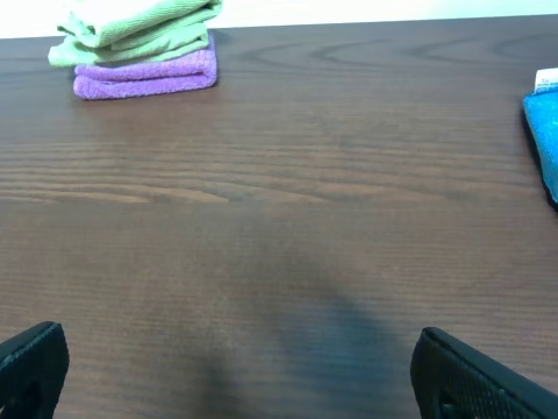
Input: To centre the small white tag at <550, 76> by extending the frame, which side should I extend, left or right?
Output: right
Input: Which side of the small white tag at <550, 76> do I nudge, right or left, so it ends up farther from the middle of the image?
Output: left
